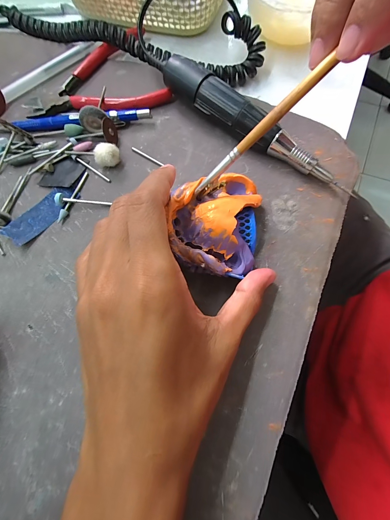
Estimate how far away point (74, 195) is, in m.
0.19
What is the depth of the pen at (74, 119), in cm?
20.9
